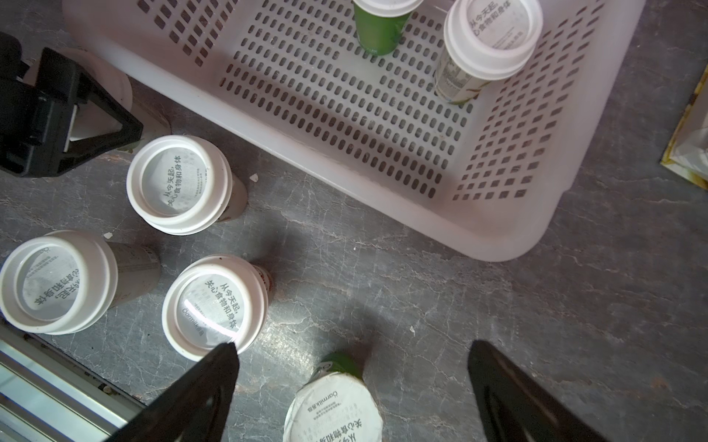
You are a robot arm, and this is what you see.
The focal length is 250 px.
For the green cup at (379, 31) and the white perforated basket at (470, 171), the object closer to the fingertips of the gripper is the white perforated basket.
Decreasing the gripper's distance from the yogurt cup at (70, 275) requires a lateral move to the left.
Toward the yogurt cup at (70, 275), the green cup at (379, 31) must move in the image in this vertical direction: down.
